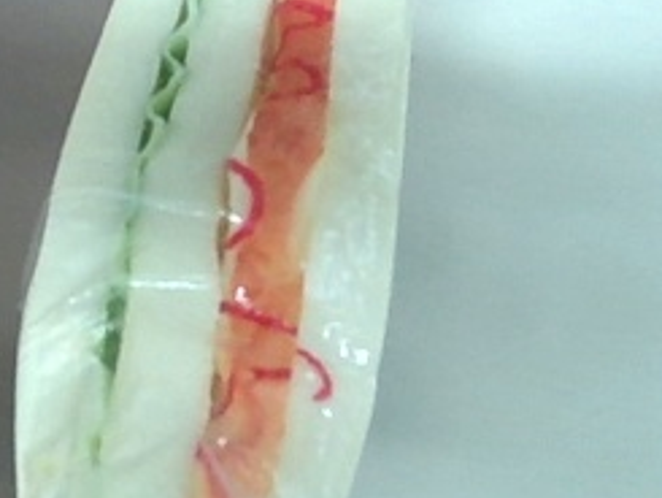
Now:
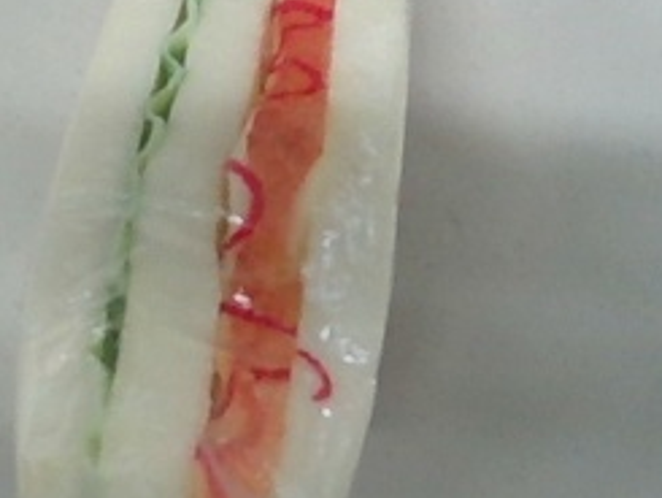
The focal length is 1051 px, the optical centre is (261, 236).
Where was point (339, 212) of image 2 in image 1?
moved
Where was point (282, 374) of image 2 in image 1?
moved
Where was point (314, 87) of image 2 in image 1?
moved
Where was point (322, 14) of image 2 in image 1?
moved
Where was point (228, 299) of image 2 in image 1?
moved
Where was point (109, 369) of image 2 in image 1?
moved
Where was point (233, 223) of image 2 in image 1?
moved
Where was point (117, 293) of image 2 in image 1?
moved
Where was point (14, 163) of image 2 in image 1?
out of view
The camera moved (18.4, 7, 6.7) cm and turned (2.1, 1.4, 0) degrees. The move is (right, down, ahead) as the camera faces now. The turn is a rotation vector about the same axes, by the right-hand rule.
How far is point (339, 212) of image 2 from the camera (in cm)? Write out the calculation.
Same point in image 1: it moved, so can't triangulate
Estimated depth ~ 14.6 cm
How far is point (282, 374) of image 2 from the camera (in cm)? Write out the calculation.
Same point in image 1: it moved, so can't triangulate
Estimated depth ~ 13.3 cm
